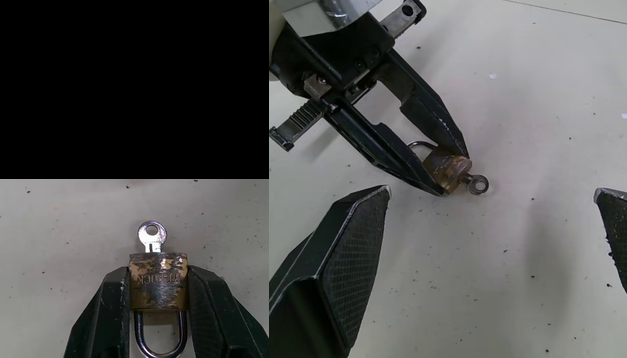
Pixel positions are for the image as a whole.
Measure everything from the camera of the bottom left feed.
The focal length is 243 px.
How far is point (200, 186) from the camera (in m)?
0.120
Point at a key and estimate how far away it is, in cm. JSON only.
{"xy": [151, 235], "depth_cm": 10.9}
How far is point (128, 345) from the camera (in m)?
0.082
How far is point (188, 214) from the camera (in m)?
0.115
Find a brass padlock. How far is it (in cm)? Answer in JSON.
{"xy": [159, 282], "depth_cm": 9.1}
